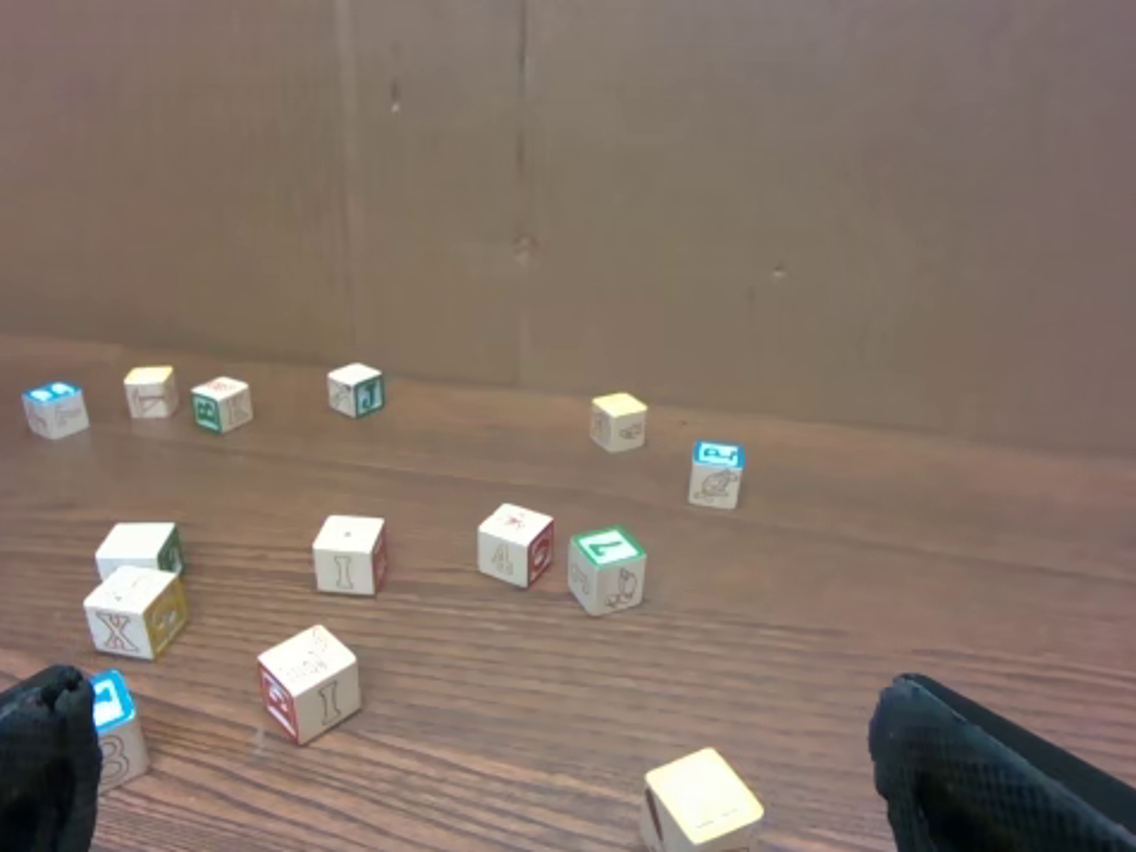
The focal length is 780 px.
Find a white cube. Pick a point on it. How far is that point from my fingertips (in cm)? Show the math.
Where the fingertips would meet: pixel (502, 710), depth ~ 9.5 cm
White cube: pixel (311, 688), depth ~ 30.7 cm
Forward = object depth - fingertip depth = 30.7 - 9.5 = 21.2 cm
Right of the fingertips ~ -7.6 cm
Down from the fingertips ~ 6.9 cm
Straight-line distance = sqrt(forward**2 + right**2 + down**2) = sqrt(21.2**2 + (-7.6)**2 + 6.9**2) = 23.6 cm
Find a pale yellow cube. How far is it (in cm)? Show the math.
Location: (698, 815)
Opposite edges: (645, 803), (757, 803)
Size in pixels = 757 - 645 = 112 px
True size ~ 3.7 cm
Depth = focal length * true size / size in pixels = 780 * 3.7 / 112 = 25.8 cm
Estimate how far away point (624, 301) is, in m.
0.59
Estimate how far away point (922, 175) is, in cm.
50.2
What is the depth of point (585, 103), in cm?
54.1
